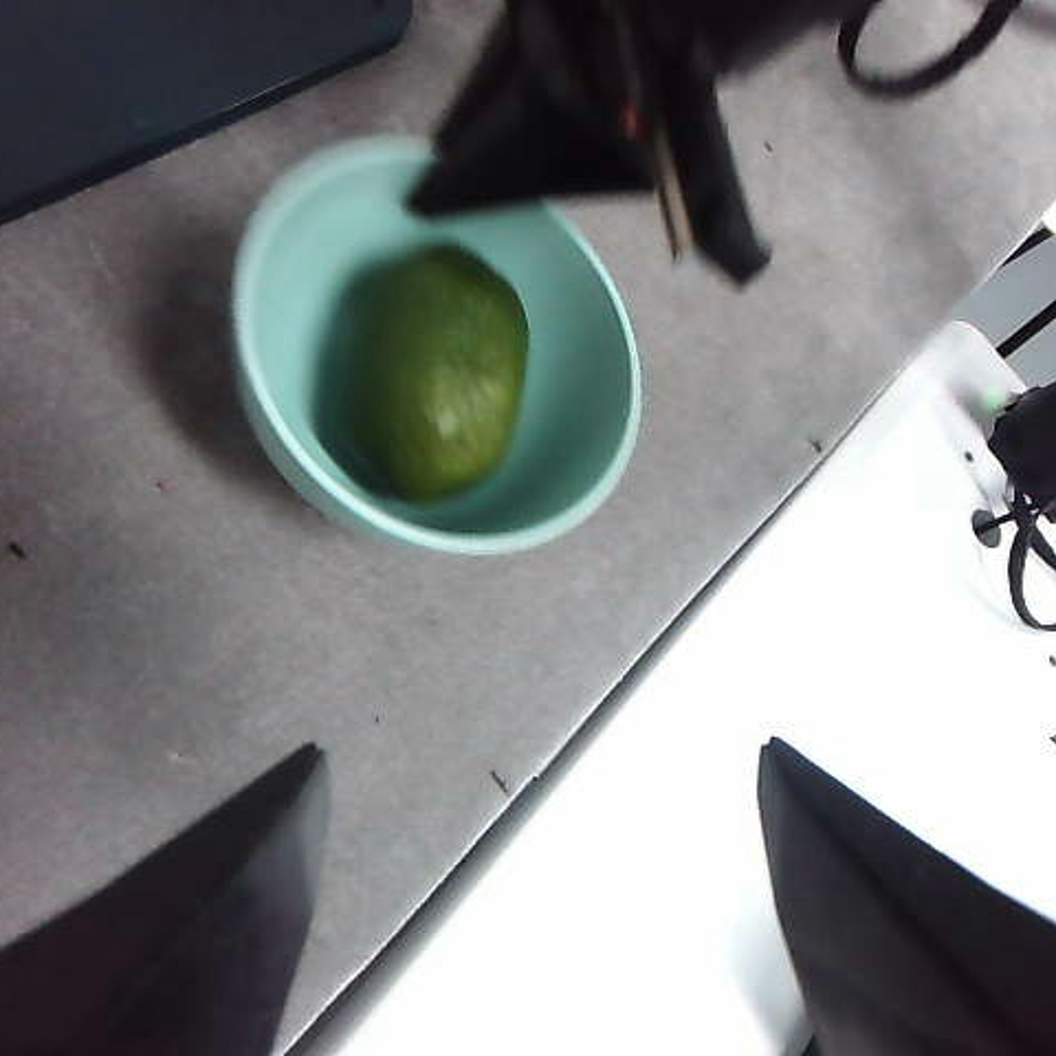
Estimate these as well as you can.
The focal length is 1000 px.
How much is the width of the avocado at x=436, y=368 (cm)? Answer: 5.2 centimetres
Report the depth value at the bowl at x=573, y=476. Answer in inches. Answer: 12.5 inches
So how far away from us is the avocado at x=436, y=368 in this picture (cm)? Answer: 29.5 centimetres
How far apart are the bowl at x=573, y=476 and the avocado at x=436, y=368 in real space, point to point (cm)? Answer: 5.6 centimetres
